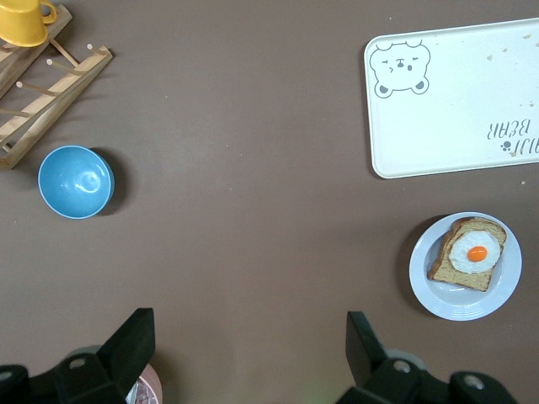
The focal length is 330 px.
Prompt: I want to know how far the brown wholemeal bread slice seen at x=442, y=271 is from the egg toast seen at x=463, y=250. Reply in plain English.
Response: About 2.3 inches.

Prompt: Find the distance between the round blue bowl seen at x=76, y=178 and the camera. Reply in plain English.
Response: That's 25.1 inches.

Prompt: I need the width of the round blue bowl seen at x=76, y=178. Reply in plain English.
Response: I'd say 5.3 inches.

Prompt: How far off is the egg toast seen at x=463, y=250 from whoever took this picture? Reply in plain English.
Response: 24.2 inches from the camera.

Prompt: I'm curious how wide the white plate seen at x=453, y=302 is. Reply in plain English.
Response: 8.5 inches or so.

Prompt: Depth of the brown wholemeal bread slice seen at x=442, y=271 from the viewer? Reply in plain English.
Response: Looks like 25.1 inches.

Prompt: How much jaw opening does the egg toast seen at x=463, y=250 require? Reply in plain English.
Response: Something like 4.1 inches.

